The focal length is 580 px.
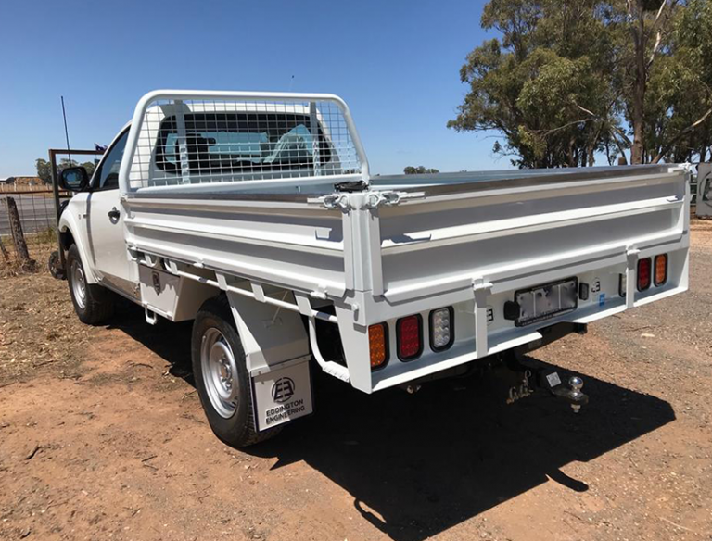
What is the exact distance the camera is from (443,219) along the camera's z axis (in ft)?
8.46

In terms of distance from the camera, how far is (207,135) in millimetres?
5008

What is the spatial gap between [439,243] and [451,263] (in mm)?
132

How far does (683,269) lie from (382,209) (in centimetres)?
244

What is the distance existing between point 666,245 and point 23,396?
491 centimetres

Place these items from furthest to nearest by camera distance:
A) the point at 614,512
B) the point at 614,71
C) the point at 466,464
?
the point at 614,71, the point at 466,464, the point at 614,512

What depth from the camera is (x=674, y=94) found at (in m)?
20.7

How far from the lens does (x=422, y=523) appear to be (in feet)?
9.64

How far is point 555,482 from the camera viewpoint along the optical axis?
3293 mm

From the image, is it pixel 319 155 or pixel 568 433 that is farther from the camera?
pixel 319 155

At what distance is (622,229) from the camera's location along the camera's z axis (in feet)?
11.1

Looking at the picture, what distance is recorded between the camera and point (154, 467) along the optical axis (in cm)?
360

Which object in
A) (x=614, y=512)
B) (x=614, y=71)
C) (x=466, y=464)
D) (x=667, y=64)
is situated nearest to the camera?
(x=614, y=512)

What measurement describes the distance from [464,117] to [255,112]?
3181cm

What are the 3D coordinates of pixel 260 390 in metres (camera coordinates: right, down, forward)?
(-0.54, 0.68, 3.30)

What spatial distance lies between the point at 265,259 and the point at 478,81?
32.7 m

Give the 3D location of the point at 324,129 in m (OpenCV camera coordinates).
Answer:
(-0.30, -1.35, 5.59)

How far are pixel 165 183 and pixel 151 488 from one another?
2.46 meters

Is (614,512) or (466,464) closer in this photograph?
(614,512)

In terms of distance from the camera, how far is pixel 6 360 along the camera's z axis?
566 centimetres

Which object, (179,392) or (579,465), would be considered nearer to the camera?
(579,465)

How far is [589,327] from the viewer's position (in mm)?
5984

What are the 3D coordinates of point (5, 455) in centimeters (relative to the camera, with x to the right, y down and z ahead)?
(-229, 121, 381)
